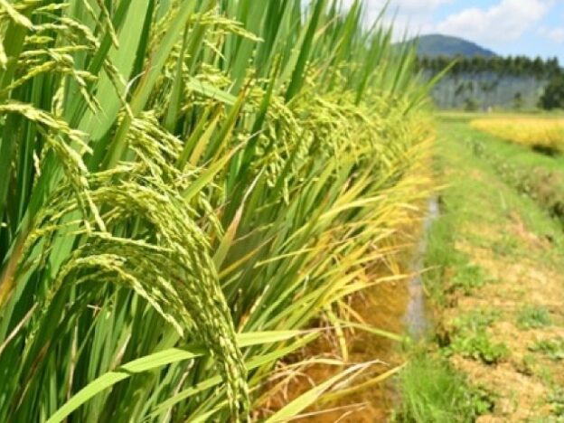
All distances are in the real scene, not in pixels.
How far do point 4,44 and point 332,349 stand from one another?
2.47m

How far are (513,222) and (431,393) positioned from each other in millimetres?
5588

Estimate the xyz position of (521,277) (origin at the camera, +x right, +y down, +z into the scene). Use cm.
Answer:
(175, 48, 494)

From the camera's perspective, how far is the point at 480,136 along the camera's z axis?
31732 mm

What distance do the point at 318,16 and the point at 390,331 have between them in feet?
6.99

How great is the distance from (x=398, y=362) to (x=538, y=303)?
1.74 m

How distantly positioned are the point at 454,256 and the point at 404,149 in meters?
0.88

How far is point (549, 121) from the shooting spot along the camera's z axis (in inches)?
1540

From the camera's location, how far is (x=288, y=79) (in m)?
2.17

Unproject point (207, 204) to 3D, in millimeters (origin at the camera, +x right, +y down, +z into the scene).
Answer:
(-82, -7, 744)

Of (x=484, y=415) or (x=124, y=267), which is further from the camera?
(x=484, y=415)

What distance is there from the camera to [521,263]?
17.8 ft

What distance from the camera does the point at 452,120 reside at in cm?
5855

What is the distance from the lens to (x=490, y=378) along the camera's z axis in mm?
2985

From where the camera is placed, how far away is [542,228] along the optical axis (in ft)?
26.3

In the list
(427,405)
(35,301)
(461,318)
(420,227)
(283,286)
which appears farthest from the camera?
(420,227)

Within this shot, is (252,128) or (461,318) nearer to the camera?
(252,128)

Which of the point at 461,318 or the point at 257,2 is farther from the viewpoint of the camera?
the point at 461,318

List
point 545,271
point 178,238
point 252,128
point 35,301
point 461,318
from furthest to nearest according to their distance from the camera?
point 545,271 → point 461,318 → point 252,128 → point 35,301 → point 178,238

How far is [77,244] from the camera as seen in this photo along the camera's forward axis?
931 millimetres

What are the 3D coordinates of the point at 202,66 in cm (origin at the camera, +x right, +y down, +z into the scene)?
(-15, -26, 123)

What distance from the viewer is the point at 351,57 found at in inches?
160

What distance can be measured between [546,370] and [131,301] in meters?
2.53
